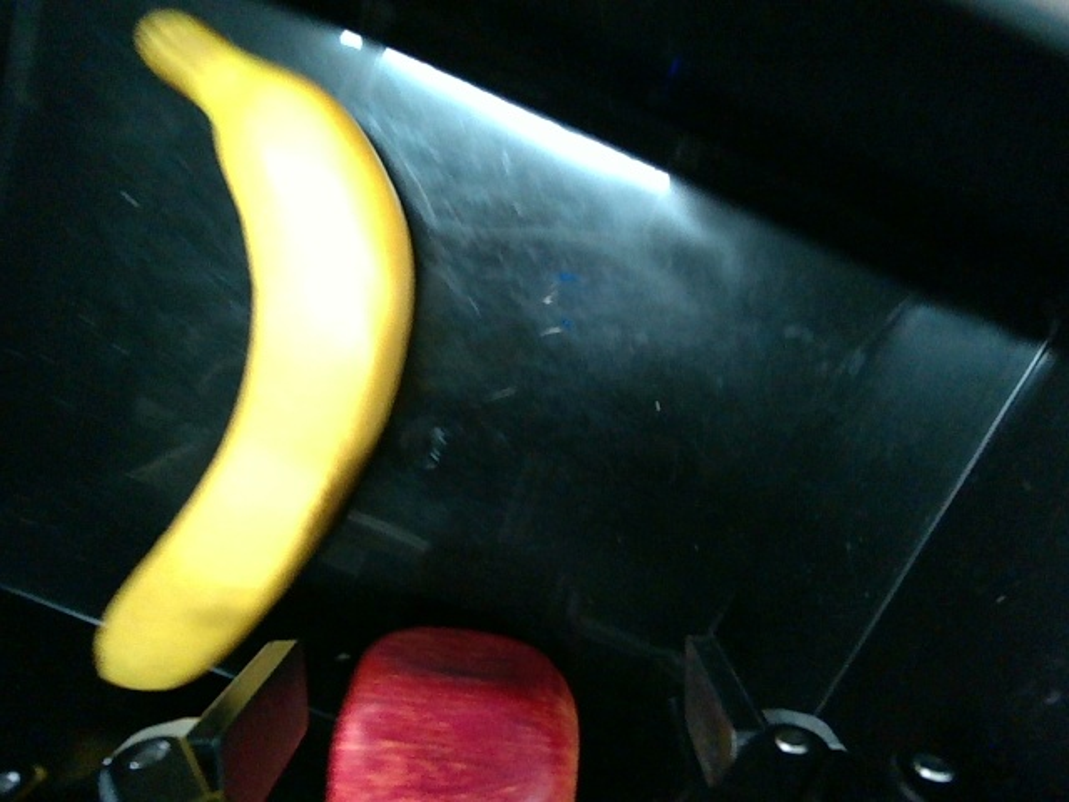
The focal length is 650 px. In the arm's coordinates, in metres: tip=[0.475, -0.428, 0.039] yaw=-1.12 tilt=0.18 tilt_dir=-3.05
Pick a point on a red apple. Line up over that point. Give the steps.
Red apple: at (455, 715)
Going straight down, the gripper lands at: (516, 563)
Gap right in the image ≈ -0.013 m
Gap up in the image ≈ -0.019 m
Image right, in the arm's axes = (cos(yaw), sin(yaw)) = (cos(-1.12), sin(-1.12)) = (0.436, -0.900)
Image up, in the arm's axes = (-sin(yaw), cos(yaw)) = (0.900, 0.436)
Move = gap right × image right + gap up × image up = -0.013 × (0.436, -0.900) + (-0.019) × (0.900, 0.436) = (-0.023, 0.003) m
New position = tip + move = (0.475, -0.428) + (-0.023, 0.003) = (0.452, -0.425) m
Length of the move = √((-0.023)² + 0.003²) = 0.023 m
Lined up already (within 0.02 m)? 0.023 ≥ 0.02, so no
